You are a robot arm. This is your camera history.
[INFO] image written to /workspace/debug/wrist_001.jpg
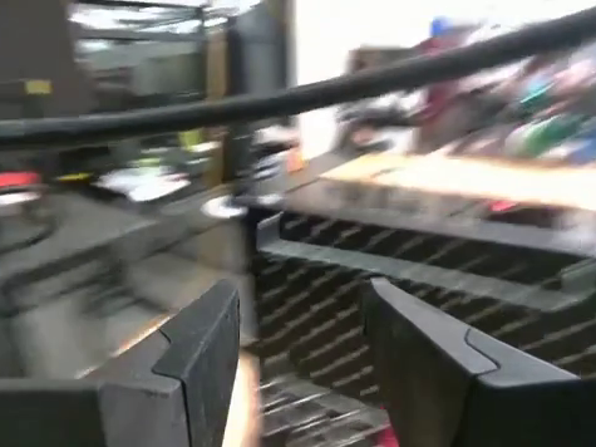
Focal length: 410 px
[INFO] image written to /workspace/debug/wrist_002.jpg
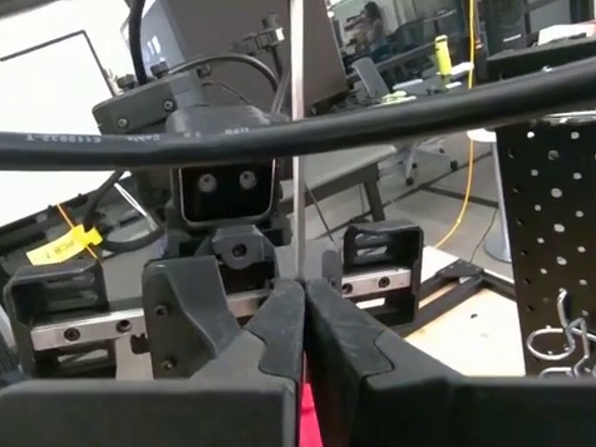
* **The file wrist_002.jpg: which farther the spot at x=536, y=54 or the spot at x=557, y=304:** the spot at x=557, y=304
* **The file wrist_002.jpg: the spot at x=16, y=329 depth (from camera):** 6 inches
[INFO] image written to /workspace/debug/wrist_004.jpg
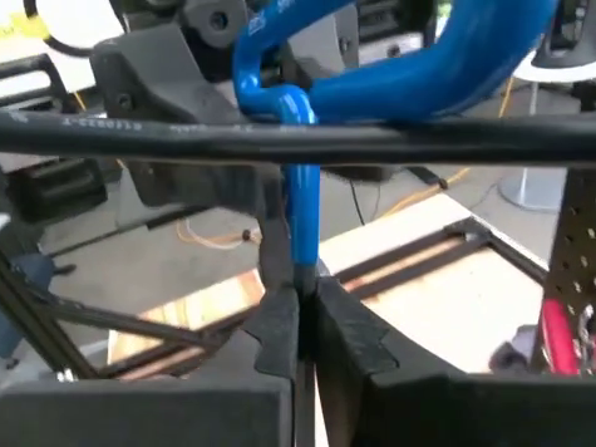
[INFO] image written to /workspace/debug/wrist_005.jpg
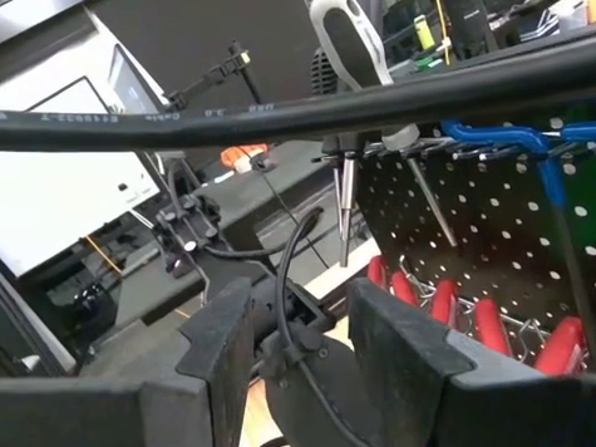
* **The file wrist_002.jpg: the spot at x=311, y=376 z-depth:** 4 inches
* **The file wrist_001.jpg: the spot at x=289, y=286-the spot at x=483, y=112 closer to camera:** the spot at x=289, y=286
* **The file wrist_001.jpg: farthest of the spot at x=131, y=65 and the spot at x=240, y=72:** the spot at x=131, y=65
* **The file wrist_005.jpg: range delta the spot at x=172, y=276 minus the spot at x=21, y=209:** -72 inches
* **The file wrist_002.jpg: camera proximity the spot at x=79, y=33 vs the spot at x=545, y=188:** the spot at x=545, y=188
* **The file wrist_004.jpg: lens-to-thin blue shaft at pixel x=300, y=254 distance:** 4 inches
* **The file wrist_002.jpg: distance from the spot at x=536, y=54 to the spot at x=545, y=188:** 3 inches
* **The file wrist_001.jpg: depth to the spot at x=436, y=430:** 3 inches
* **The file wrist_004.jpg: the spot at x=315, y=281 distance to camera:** 4 inches
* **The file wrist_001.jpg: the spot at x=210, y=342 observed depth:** 3 inches
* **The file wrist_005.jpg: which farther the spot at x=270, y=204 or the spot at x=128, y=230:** the spot at x=128, y=230
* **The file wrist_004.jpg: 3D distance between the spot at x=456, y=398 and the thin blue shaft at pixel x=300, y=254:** 2 inches
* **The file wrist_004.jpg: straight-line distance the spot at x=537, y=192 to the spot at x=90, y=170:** 94 inches
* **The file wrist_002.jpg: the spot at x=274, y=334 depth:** 3 inches
